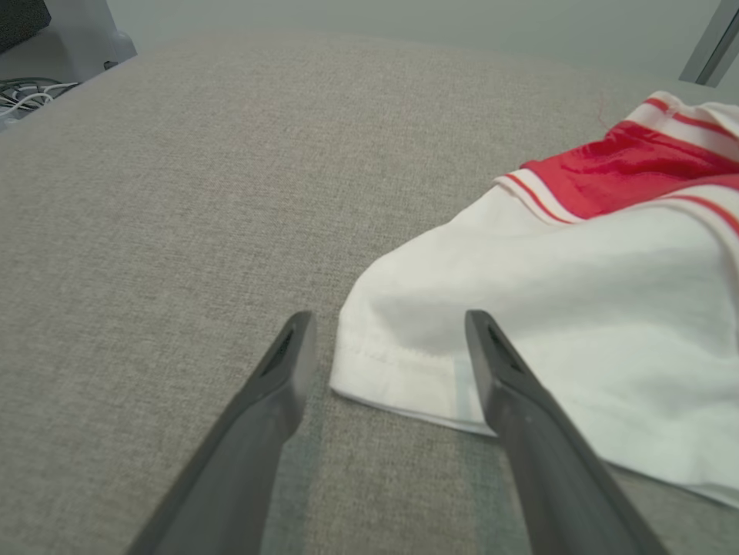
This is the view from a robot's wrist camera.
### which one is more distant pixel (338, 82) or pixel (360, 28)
pixel (360, 28)

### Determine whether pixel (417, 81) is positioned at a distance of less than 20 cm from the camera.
no

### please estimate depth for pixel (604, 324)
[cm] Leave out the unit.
11.7

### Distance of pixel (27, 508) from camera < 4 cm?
no

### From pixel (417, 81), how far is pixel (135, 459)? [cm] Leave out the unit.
25.5

